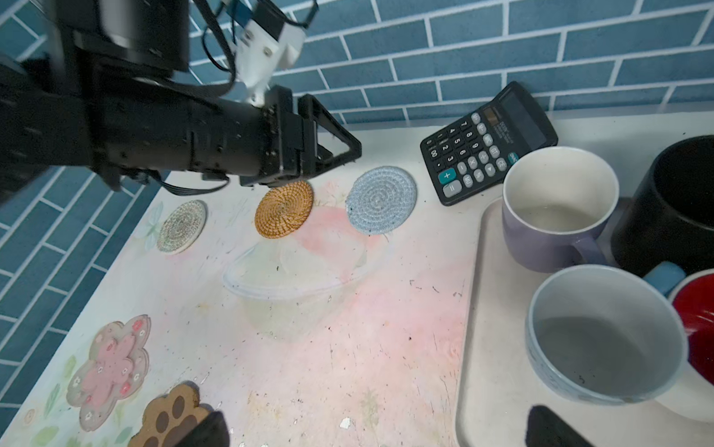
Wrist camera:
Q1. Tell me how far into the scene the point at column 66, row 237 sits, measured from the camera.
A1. 61.6 cm.

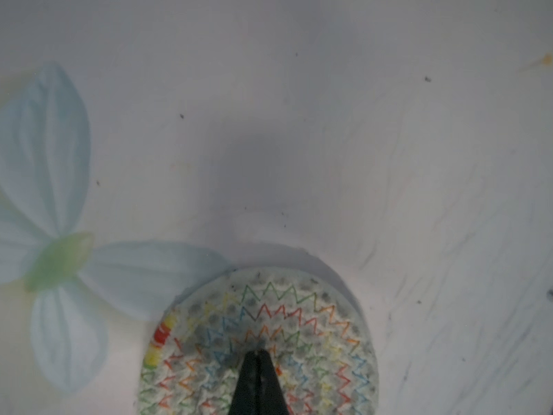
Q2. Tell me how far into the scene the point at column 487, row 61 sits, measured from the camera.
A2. 11.6 cm.

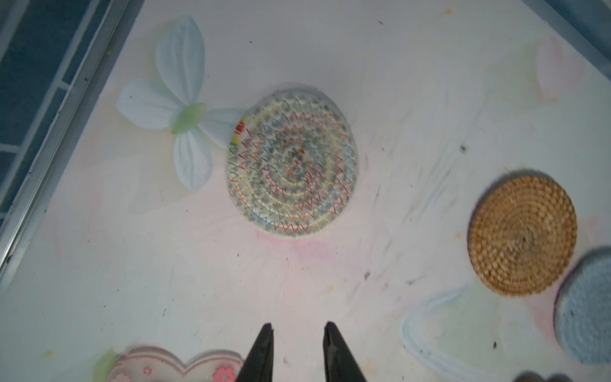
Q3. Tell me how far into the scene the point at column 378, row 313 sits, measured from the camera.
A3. 19.7 cm.

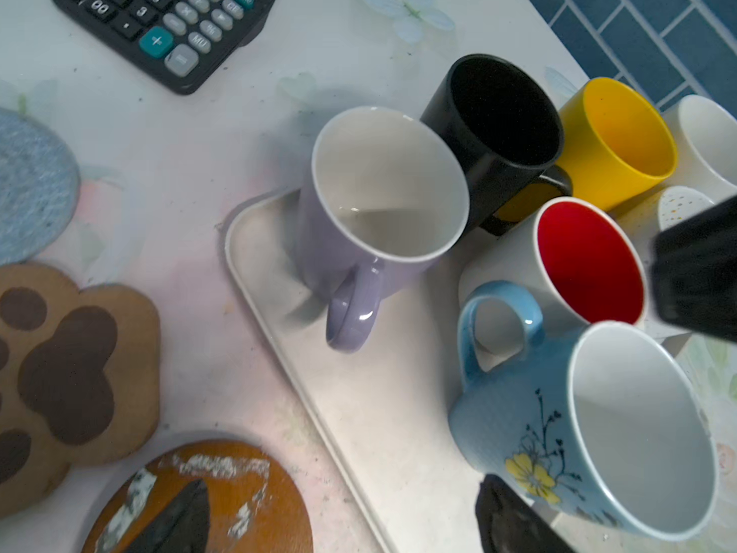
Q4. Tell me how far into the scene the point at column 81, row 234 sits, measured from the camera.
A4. 19.2 cm.

